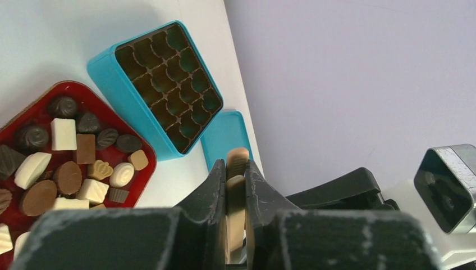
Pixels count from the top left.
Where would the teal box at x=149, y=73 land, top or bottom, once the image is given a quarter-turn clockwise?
top
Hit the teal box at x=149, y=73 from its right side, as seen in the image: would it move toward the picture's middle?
no
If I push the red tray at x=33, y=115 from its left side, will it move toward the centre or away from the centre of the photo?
toward the centre
